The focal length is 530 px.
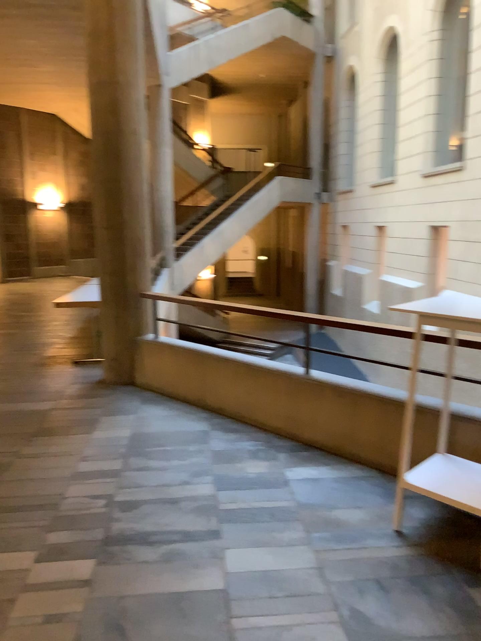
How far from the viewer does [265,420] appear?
4.05m

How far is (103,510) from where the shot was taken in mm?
2932

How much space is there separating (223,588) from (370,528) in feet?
2.92

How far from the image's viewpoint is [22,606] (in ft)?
7.29

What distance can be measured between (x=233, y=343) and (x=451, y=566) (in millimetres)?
2556

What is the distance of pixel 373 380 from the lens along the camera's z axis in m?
3.52

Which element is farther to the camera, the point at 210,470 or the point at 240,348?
the point at 240,348

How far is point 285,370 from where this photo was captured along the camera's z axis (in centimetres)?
389

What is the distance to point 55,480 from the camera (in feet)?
10.8

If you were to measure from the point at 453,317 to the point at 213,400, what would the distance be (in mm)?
2438

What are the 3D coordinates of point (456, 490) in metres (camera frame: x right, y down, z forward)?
(1.05, 0.86, 2.59)

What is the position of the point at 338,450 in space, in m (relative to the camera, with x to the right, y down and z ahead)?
(0.68, 0.94, 3.65)

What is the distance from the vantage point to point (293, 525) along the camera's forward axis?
2.79m

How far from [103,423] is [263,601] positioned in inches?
91.7

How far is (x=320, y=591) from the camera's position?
7.55 ft

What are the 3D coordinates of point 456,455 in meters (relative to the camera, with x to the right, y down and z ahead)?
(1.25, 0.82, 3.06)

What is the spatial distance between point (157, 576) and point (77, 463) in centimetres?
134

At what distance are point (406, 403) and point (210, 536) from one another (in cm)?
119

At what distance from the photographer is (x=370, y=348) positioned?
11.6 ft
